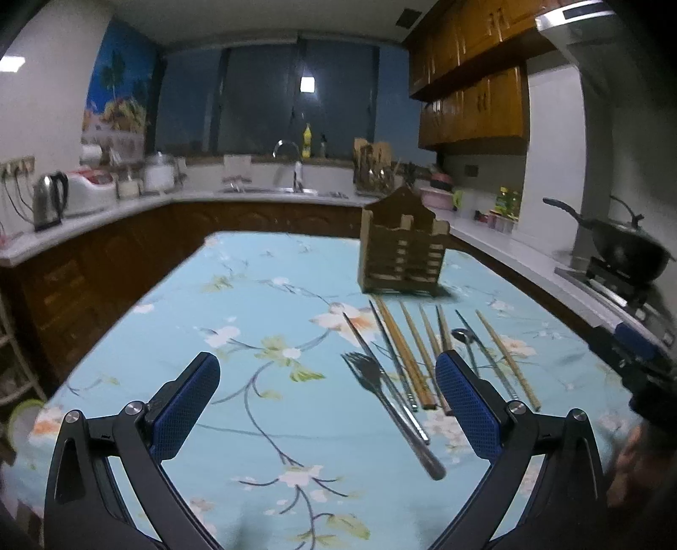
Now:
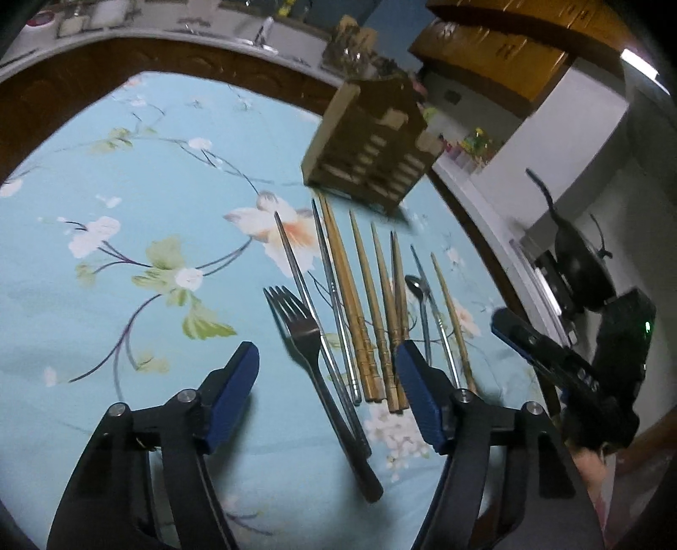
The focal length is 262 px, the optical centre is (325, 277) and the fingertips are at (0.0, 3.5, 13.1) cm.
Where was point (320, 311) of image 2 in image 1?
[382, 362]
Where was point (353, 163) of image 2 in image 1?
[394, 266]
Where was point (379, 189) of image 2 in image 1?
[418, 278]
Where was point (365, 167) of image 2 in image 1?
[401, 266]
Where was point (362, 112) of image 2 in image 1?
[381, 227]
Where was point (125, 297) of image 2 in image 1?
[250, 364]
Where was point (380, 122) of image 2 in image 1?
[395, 229]
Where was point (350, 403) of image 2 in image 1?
[409, 411]
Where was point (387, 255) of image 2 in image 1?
[433, 321]
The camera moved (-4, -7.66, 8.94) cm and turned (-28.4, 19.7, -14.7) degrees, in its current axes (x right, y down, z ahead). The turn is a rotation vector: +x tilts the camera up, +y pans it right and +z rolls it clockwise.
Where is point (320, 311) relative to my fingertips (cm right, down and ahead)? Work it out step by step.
Same point in image 1: (382, 362)
Lens distortion: too large to triangulate
Depth by eye ≈ 20.4 cm
Right of the camera = (x - centre x) × depth / focal length = (320 - 325) × 20.4 / 262 = -0.4 cm
Down from the camera = (y - centre y) × depth / focal length = (311 - 277) × 20.4 / 262 = 2.6 cm
Offset = (right, down, depth) - fingertips = (-0.4, 2.6, 20.4) - (0.0, 3.5, 13.1) = (-0.4, -0.9, 7.3) cm
If I closed now, would that point be between the fingertips? no
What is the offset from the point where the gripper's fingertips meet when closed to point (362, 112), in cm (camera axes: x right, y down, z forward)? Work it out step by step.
Same point in image 1: (381, 227)
Lens distortion: too large to triangulate
Depth by eye ≈ 24.3 cm
Right of the camera ≈ 4.0 cm
Down from the camera ≈ -18.1 cm
Offset = (right, down, depth) - fingertips = (4.0, -18.1, 24.3) - (0.0, 3.5, 13.1) = (4.0, -21.6, 11.2) cm
If I closed now, would that point be between the fingertips? no
